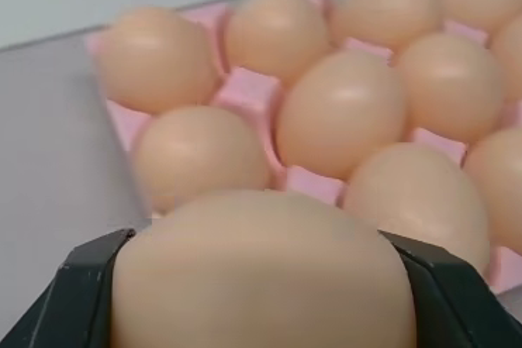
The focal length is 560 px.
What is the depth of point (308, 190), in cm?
17.5
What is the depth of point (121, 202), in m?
0.203
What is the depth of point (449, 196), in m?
0.157
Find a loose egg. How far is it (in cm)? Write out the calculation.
Position in the image: (263, 321)
Endpoints: (113, 321), (414, 321)
Apparent size = 414 - 113 = 301 px
Real size ≈ 4.2 cm
Distance from the camera = focal length × real size / apparent size = 560 × 4.2 / 301 = 7.8 cm
